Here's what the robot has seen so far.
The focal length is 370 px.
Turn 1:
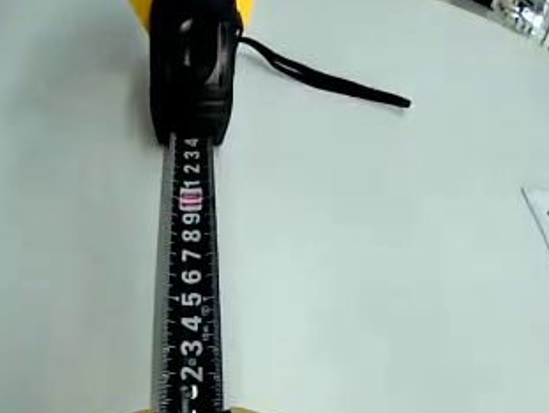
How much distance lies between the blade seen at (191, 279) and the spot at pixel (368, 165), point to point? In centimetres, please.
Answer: 13.6 centimetres
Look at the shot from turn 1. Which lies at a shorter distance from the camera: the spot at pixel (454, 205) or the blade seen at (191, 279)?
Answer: the blade seen at (191, 279)
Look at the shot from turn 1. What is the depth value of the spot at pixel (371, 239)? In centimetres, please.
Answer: 19.4 centimetres
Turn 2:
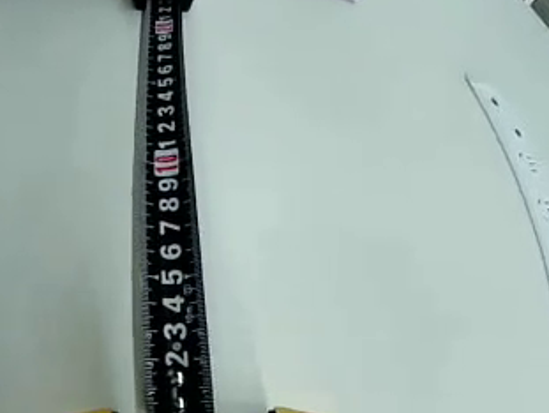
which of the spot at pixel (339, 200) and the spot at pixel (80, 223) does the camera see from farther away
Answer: the spot at pixel (339, 200)
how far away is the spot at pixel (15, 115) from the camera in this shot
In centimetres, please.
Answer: 15.1 centimetres
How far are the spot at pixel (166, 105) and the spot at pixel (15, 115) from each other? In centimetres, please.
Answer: 8.0 centimetres
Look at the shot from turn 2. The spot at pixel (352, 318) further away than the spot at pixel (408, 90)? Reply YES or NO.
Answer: NO
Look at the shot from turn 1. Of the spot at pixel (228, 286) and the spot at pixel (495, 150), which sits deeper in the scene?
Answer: the spot at pixel (495, 150)
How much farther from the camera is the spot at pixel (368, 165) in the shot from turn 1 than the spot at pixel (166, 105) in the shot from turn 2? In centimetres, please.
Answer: 6.1 centimetres
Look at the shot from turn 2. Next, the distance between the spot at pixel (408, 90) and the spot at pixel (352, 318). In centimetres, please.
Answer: 17.3 centimetres
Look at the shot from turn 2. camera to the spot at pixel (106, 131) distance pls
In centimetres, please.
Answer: 16.2 centimetres
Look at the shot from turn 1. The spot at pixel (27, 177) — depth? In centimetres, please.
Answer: 17.4 centimetres
